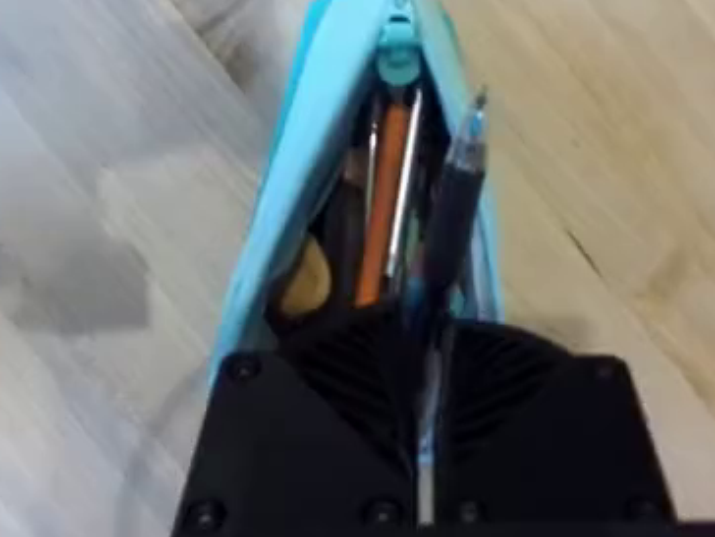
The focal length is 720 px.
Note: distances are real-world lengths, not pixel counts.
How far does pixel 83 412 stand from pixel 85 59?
0.17 metres

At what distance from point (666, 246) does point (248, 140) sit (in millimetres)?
228

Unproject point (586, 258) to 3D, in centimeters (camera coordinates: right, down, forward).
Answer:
(12.2, -0.5, 37.4)

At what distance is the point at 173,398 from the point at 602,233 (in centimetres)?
23.4

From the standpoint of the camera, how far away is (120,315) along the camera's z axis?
36.0cm

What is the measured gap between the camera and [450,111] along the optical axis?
28.3 cm

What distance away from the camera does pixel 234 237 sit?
14.41 inches

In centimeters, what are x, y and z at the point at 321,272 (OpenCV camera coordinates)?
(-1.6, 0.2, 33.0)

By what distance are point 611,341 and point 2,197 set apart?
1.026 ft

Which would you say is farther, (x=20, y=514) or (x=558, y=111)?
(x=558, y=111)

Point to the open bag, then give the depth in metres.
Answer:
[281, 211], 0.257 metres

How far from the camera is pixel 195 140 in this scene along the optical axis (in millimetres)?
368

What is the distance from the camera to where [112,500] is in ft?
1.16

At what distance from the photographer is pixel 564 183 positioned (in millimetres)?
376

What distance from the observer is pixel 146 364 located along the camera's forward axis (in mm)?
359

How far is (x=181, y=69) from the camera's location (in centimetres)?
37.0
